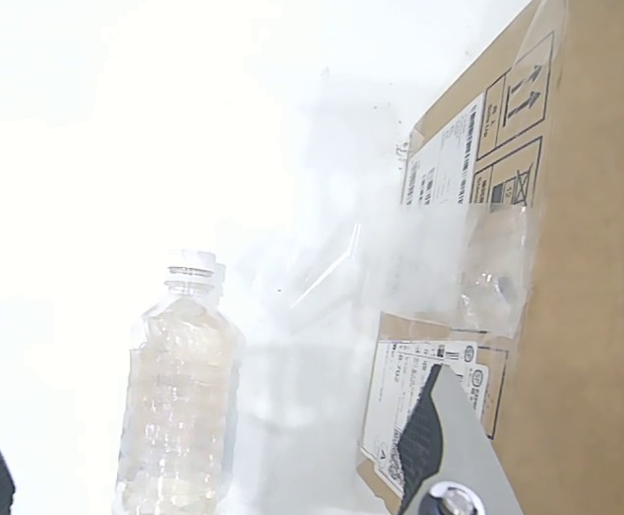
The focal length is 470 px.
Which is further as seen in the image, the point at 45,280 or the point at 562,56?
the point at 45,280

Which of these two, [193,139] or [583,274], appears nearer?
[583,274]

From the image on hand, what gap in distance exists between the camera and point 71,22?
0.322 metres

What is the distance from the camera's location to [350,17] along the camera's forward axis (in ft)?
1.162

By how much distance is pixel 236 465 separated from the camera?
310 mm

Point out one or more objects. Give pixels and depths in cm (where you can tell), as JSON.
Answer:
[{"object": "white table", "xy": [73, 68], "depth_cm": 31.9}, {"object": "clear bottle", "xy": [177, 334]}]

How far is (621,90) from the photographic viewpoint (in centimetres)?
17.0

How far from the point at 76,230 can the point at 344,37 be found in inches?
8.73

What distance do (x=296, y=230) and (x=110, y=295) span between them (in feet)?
0.443

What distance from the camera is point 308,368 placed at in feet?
1.068

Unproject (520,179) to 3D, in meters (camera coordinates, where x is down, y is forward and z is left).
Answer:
(-0.029, 0.213, -0.079)

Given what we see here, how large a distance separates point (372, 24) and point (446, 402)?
30.2 cm

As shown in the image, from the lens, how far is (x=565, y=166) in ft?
0.622

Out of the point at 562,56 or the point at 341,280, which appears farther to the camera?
the point at 341,280

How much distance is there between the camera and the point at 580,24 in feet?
0.638

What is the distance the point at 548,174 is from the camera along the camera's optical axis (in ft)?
0.644

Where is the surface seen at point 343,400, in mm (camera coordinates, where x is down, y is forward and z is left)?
(97, 327, -23)

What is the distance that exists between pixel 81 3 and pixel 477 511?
37.5cm
